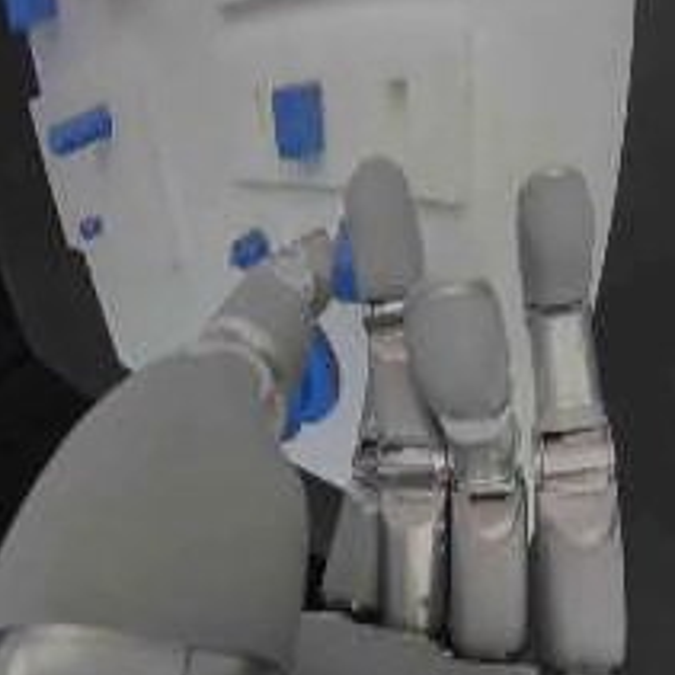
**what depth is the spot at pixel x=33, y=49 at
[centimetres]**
26 cm.

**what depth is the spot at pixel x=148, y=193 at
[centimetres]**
24 cm.

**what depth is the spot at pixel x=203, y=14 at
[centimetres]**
18 cm.

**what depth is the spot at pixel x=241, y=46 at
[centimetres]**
17 cm.

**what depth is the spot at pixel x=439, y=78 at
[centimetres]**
14 cm.

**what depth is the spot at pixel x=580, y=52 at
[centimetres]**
12 cm.

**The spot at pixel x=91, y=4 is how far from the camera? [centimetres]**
21 cm.

